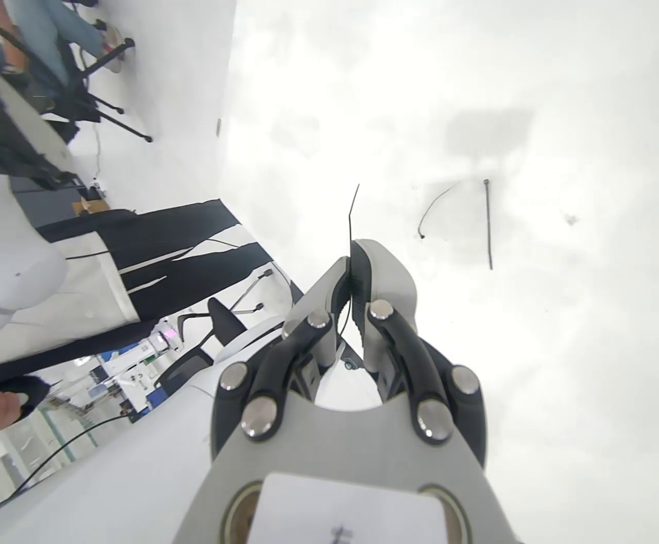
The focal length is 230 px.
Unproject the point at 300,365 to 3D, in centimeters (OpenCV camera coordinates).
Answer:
(-1.5, 3.5, 7.2)

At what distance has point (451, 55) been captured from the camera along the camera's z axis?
0.23 metres

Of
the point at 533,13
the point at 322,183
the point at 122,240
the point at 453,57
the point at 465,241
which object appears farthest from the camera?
the point at 122,240

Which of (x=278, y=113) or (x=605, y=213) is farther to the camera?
(x=278, y=113)

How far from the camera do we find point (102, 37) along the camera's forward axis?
1.65 m

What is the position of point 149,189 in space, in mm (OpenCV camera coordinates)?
(-2146, -689, 2458)

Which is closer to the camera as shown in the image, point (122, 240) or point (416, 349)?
point (416, 349)

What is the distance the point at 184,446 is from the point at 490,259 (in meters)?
0.49

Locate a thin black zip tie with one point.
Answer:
(350,228)

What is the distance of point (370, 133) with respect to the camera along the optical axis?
297mm

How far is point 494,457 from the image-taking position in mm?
373

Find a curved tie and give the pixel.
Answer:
(424,217)

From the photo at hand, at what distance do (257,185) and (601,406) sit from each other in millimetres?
600

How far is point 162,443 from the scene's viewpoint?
0.32m

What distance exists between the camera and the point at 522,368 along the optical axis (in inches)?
11.70

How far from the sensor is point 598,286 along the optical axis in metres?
0.23

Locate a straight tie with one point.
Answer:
(488,224)

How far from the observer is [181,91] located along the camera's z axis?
1.58m

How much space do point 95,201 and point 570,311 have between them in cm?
510.2

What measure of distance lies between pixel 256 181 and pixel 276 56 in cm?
20.4
